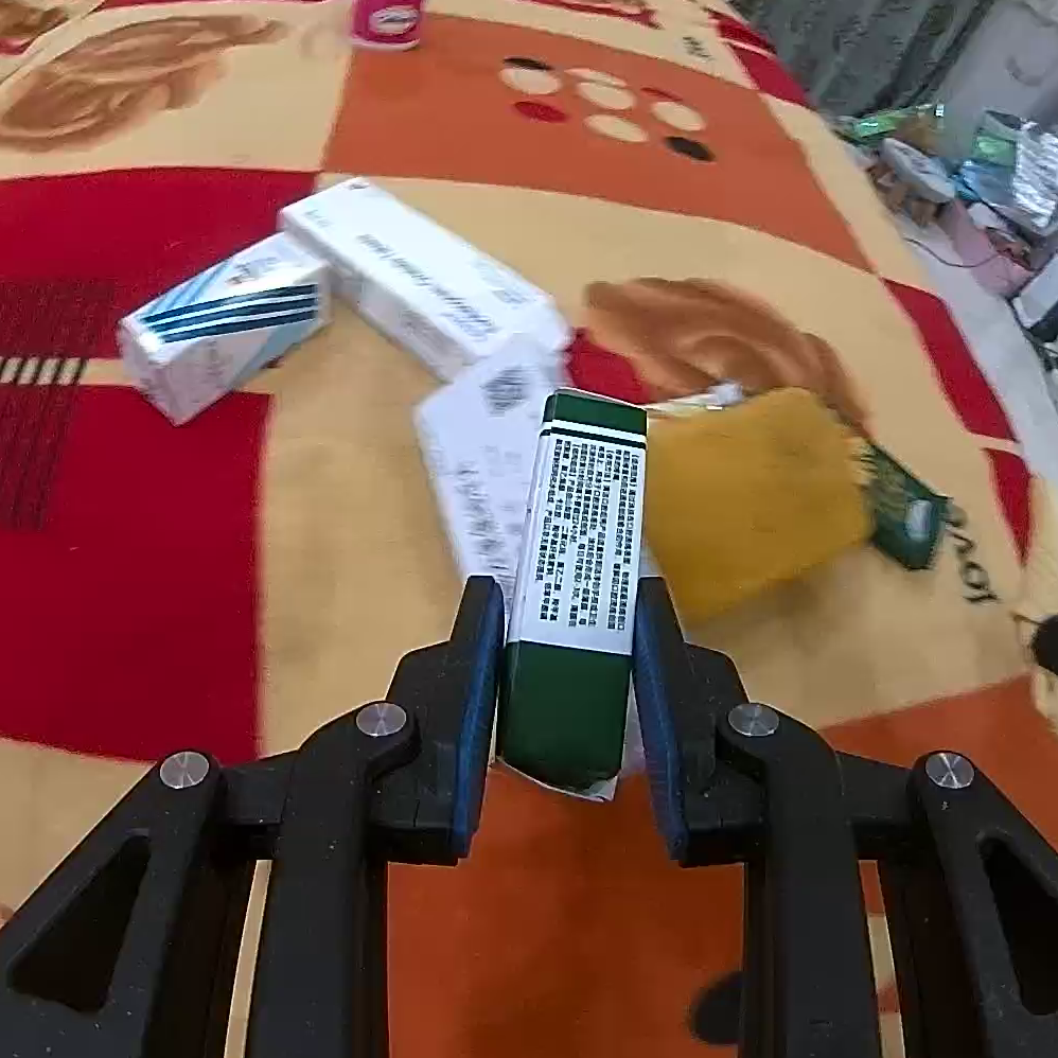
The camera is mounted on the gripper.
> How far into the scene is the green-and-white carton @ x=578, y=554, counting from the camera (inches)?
4.6in
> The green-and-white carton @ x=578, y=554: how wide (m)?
0.022m
